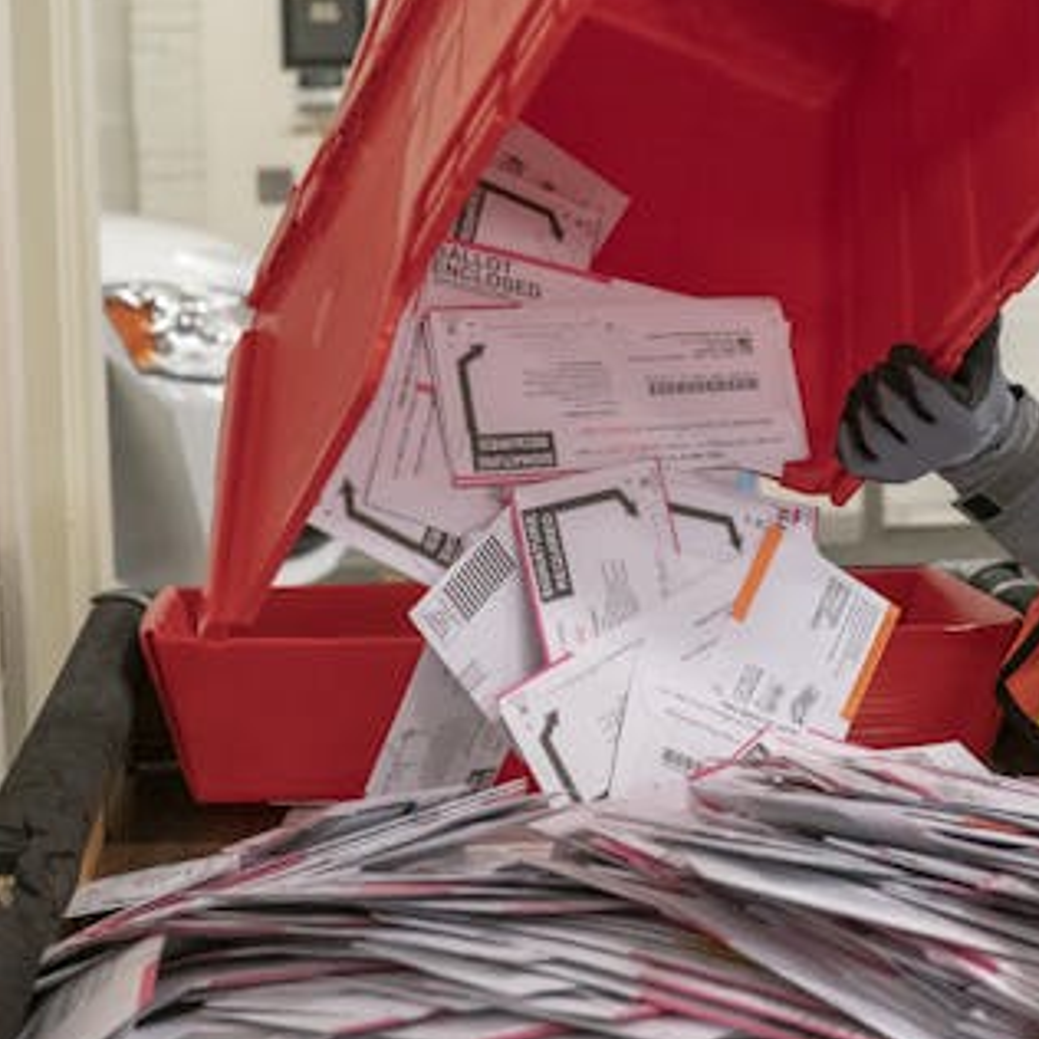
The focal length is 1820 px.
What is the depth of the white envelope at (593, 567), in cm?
114.5
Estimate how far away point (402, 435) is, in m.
1.153
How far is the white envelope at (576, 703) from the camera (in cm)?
106.0
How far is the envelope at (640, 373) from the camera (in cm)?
119.5
